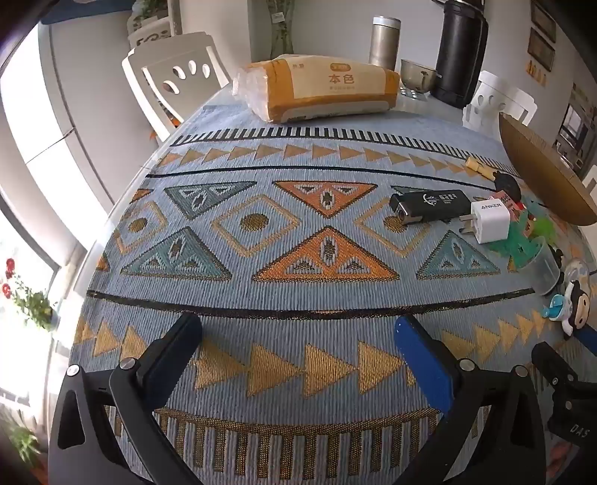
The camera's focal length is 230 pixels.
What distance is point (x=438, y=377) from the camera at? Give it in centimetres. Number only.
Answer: 6.2
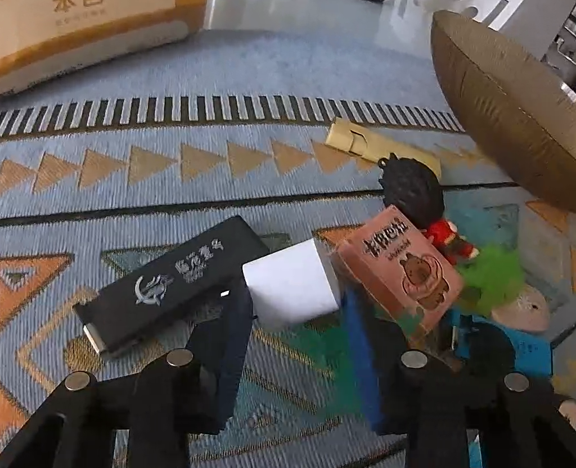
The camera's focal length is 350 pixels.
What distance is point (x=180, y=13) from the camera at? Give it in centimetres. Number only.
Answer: 20.2
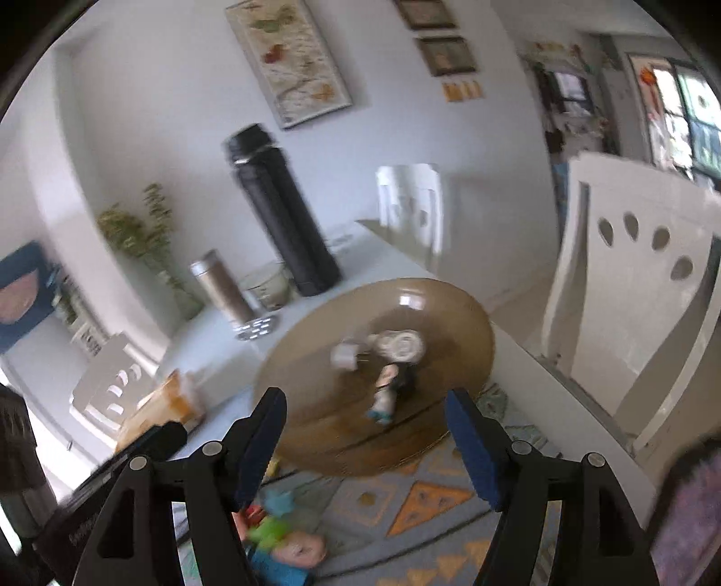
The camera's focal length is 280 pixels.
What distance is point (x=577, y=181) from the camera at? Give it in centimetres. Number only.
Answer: 36.4
